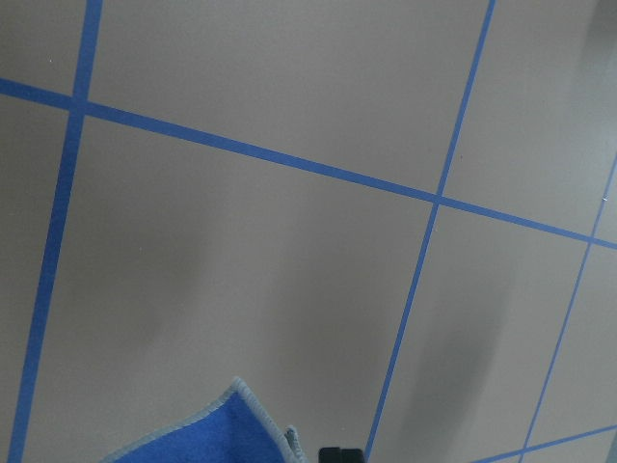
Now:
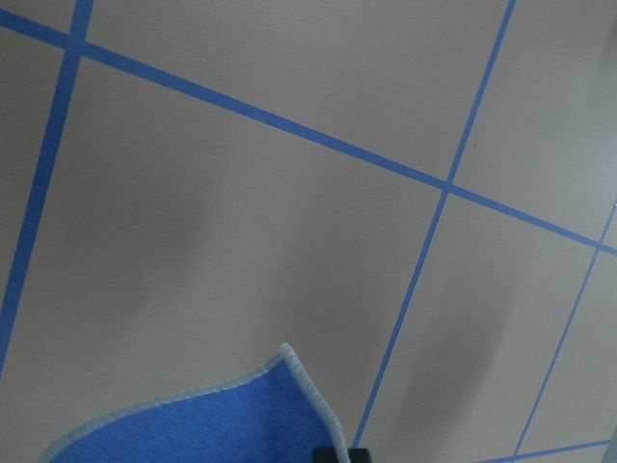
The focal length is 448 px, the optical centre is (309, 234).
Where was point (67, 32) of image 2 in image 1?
[71, 94]
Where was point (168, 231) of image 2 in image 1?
[175, 268]
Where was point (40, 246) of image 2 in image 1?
[57, 293]
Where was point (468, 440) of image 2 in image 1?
[476, 437]
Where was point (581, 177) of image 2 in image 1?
[568, 176]
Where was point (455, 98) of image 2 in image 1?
[439, 115]
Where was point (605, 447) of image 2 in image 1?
[614, 432]
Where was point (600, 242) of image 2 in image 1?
[591, 236]
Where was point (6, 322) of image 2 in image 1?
[31, 367]
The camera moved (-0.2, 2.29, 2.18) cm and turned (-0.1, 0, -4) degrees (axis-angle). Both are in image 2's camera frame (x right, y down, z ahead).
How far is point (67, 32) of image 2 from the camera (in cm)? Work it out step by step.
Same point in image 1: (71, 94)
Lens distortion: small
Corrected for the turn = (71, 94) rotated by (0.1, 0, 4) degrees = (81, 77)
Parallax in y = 77 - 32 = 45 px
Pixels from centre = 77 - 234 = -157 px
Depth = (focal length × move down - pixels from centre × move ahead) / parallax = (448 × 2.29 - (-157) × 2.18) / 45 = (1025.92 - (-342.26)) / 45 = 1368.18 / 45 = 30.4 cm
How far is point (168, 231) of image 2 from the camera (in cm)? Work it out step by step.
Same point in image 1: (175, 268)
Lens distortion: small
Corrected for the turn = (175, 268) rotated by (0.1, 0, 4) degrees = (173, 258)
Parallax in y = 258 - 231 = 27 px
Pixels from centre = 258 - 234 = 24 px
Depth = (focal length × move down - pixels from centre × move ahead) / parallax = (448 × 2.29 - 24 × 2.18) / 27 = (1025.92 - 52.32) / 27 = 973.6 / 27 = 36.1 cm
